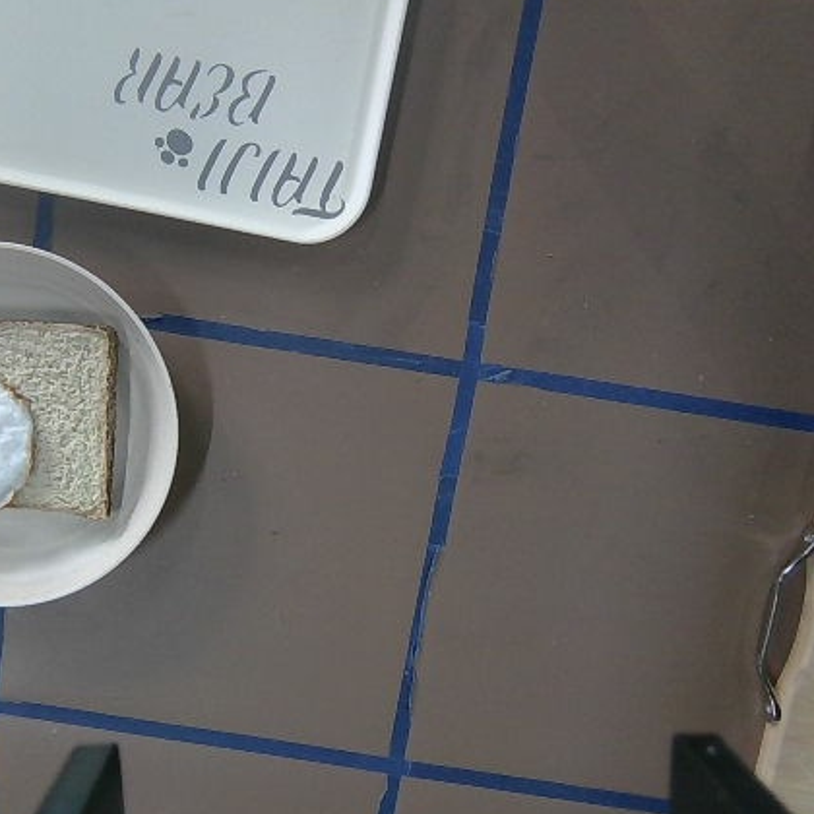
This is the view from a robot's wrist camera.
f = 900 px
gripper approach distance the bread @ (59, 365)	33.5 centimeters
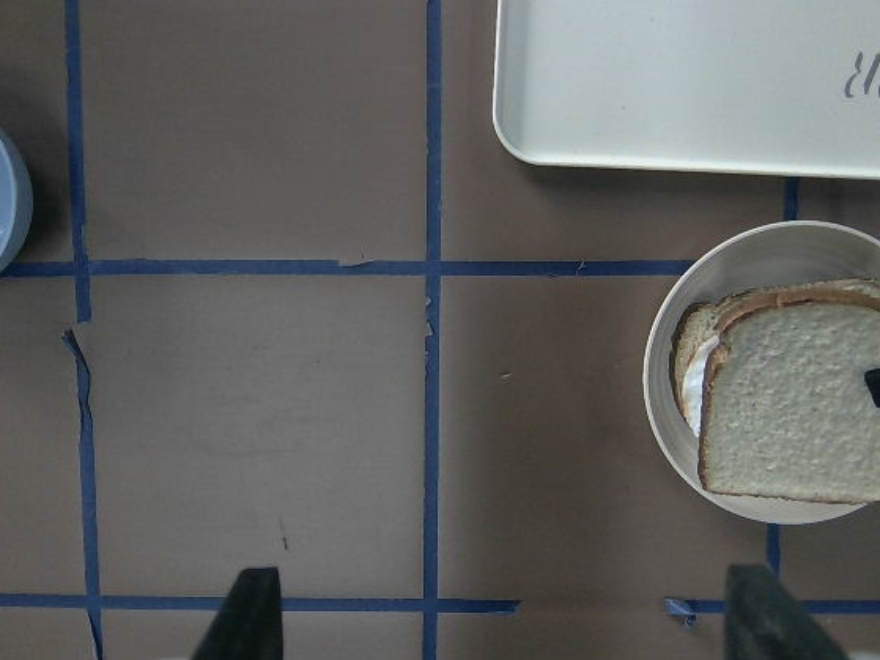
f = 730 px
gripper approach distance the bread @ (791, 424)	27.8 centimeters
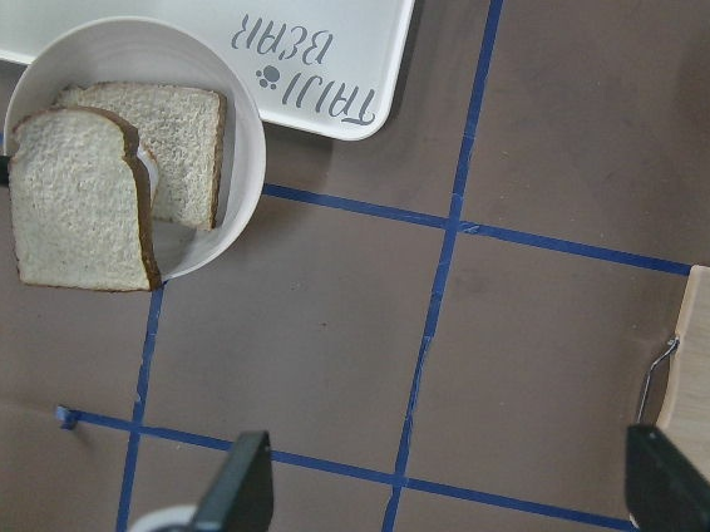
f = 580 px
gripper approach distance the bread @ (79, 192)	25.1 centimeters
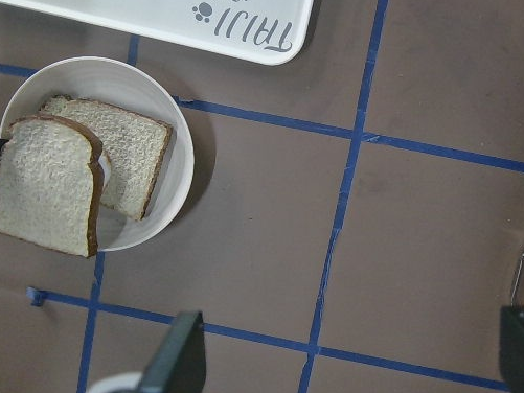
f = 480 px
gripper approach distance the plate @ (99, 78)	34.5 centimeters
